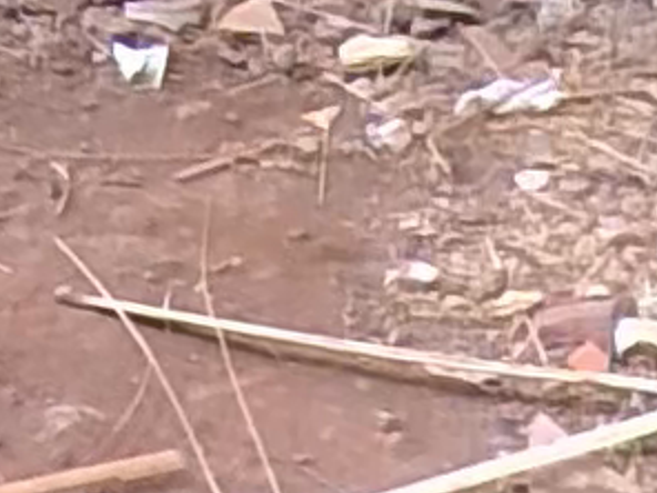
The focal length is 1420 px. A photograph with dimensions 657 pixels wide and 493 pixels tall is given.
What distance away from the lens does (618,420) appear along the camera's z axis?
1.210 m

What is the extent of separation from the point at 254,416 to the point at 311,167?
1.487 feet

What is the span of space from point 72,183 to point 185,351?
13.77 inches

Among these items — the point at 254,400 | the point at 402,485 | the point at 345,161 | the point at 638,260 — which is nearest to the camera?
the point at 402,485

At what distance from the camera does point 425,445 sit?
47.86 inches

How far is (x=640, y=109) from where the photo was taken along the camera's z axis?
66.90 inches

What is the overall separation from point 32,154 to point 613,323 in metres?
0.688

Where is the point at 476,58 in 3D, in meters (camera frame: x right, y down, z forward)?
(0.183, -0.233, 1.783)

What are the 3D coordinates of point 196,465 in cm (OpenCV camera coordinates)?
(-10.9, 18.0, 116.5)

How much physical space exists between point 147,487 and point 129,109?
27.96 inches

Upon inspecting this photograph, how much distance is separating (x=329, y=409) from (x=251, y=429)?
7.5 cm

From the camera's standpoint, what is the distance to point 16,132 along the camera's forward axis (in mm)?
1660

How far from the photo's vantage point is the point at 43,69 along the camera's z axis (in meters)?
1.816

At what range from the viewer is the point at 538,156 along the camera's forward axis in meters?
1.626

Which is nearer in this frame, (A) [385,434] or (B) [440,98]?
(A) [385,434]

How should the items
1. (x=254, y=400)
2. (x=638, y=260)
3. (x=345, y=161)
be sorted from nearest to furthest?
(x=254, y=400) < (x=638, y=260) < (x=345, y=161)

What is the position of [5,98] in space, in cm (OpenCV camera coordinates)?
(-39.9, -18.3, 174.5)

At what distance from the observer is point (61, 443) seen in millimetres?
1187

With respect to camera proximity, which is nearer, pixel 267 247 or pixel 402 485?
pixel 402 485

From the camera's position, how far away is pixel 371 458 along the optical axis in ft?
3.946

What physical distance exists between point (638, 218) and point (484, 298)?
0.745 feet

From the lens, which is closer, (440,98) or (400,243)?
(400,243)

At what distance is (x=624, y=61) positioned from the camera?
5.947 feet
